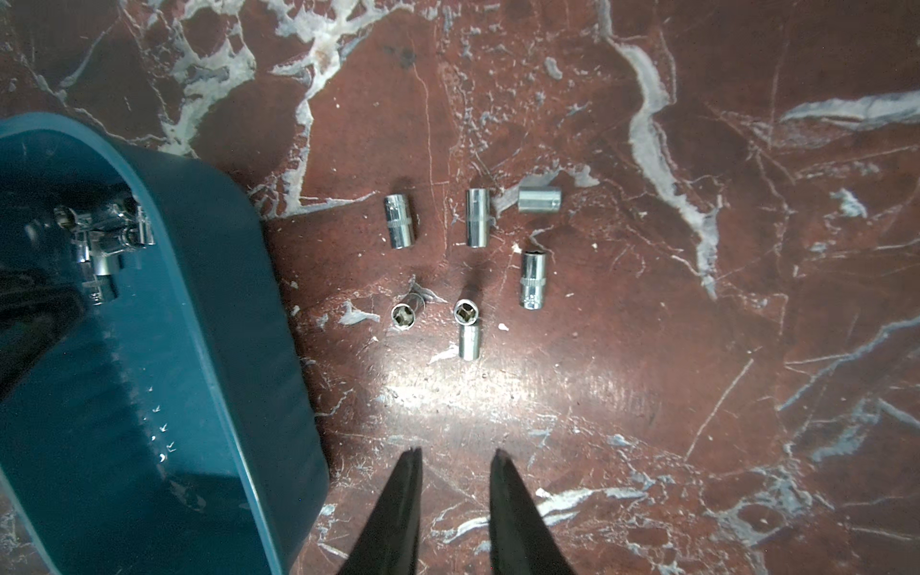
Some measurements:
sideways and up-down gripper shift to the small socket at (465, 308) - right: 0.5 centimeters and up: 0.8 centimeters
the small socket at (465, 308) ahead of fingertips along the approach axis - 7.2 centimeters
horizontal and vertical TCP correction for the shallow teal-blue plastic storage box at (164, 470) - left: 21.6 centimeters and down: 13.6 centimeters
